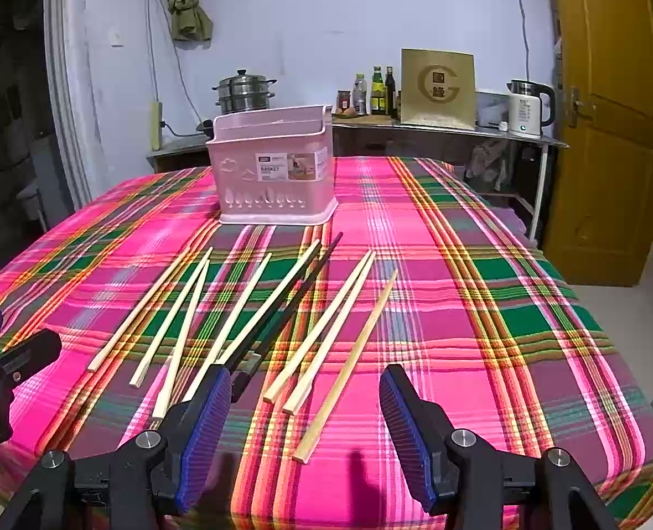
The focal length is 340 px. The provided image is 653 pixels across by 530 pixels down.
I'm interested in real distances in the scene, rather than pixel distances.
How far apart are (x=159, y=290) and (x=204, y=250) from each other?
0.080 metres

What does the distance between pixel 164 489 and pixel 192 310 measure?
21.8 centimetres

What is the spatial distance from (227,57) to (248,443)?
189.8cm

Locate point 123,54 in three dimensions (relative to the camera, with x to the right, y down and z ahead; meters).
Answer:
(-0.841, -0.927, 1.057)

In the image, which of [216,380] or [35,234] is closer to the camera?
[216,380]

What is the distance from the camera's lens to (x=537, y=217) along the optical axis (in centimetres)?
128.4

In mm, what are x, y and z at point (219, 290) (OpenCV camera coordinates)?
(-93, 22, 288)

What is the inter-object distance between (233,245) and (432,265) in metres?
0.210

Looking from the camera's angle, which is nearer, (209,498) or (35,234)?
(209,498)

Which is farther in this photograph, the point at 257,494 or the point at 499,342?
the point at 499,342

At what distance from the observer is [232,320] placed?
0.247 m

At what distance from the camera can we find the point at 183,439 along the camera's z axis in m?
0.071

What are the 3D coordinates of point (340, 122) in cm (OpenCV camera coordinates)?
(5.8, -55.0, 123.6)

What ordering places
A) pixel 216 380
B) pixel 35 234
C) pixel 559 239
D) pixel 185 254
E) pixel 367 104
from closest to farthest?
pixel 216 380 → pixel 185 254 → pixel 559 239 → pixel 367 104 → pixel 35 234

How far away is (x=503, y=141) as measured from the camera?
4.458 ft

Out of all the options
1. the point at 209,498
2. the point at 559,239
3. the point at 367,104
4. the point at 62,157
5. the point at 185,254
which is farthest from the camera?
the point at 367,104

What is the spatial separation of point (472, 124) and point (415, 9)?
0.737 m

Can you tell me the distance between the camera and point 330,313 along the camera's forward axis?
250 mm

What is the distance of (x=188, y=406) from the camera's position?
85mm

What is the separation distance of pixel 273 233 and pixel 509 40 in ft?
5.724

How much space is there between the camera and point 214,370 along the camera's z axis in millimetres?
105

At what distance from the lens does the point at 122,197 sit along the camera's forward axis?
0.617 meters

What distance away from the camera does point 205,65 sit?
1560 mm
